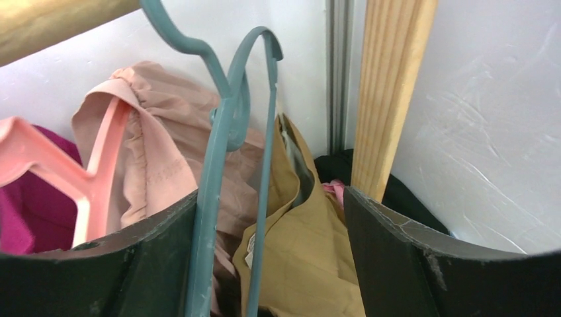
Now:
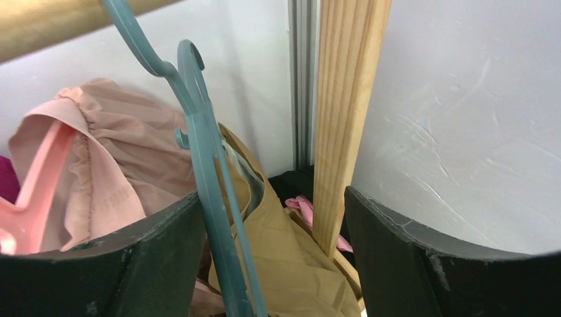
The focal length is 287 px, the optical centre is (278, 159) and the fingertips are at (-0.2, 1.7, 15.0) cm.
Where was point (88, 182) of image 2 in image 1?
[142, 156]
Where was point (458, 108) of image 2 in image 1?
[514, 82]
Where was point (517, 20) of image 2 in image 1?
out of view
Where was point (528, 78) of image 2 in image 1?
out of view
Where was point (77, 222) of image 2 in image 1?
[134, 192]
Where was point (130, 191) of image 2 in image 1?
[183, 163]
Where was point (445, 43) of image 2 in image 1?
[501, 11]
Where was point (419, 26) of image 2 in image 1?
out of view
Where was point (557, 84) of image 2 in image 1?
out of view
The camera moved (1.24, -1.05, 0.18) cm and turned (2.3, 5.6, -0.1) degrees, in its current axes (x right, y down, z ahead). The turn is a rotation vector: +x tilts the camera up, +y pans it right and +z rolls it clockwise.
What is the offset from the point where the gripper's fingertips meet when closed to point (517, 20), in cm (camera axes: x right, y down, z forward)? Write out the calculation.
Same point in image 1: out of view, so can't triangulate
Depth ≈ 22.7 cm
Right of the camera ≈ 19.1 cm
Down from the camera ≈ -11.1 cm
From the fingertips = (right, down, depth) − fingertips = (19.1, -11.1, 22.7) − (-0.2, 1.7, 15.0) = (19.3, -12.8, 7.7) cm
Between the fingers? no
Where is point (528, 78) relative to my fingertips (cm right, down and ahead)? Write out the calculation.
Same point in image 1: out of view, so can't triangulate
Depth ≈ 24.0 cm
Right of the camera ≈ 21.2 cm
Down from the camera ≈ -6.8 cm
From the fingertips = (right, down, depth) − fingertips = (21.2, -6.8, 24.0) − (-0.2, 1.7, 15.0) = (21.4, -8.5, 9.0) cm
Between the fingers? no
